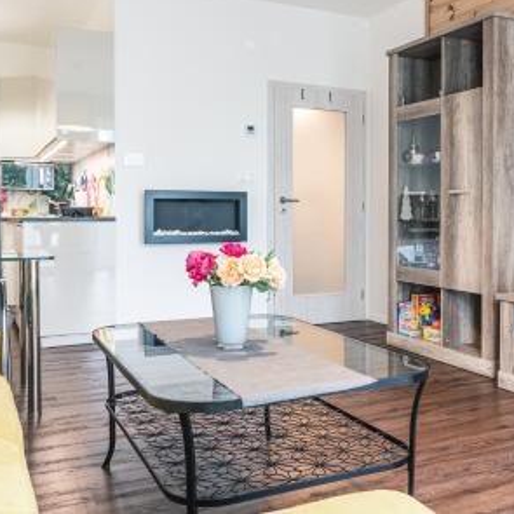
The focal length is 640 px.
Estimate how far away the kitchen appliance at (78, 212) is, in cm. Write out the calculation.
Edges: (59, 209), (97, 214)
Real size ~ 31.7 cm
Size in pixels = sqrt((97 - 59)**2 + (214 - 209)**2) = 38 px
Distance from the camera = focal length * real size / size in pixels = 640 * 31.7 / 38 = 533.9 cm
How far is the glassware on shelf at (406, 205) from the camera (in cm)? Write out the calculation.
Edges: (405, 185), (405, 221)
Real size ~ 25.1 cm
Size in pixels = 221 - 185 = 36 px
Distance from the camera = focal length * real size / size in pixels = 640 * 25.1 / 36 = 446.2 cm
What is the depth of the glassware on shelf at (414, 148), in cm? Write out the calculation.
Edges: (413, 134), (413, 165)
Real size ~ 22.0 cm
Size in pixels = 165 - 134 = 31 px
Distance from the camera = focal length * real size / size in pixels = 640 * 22.0 / 31 = 454.2 cm
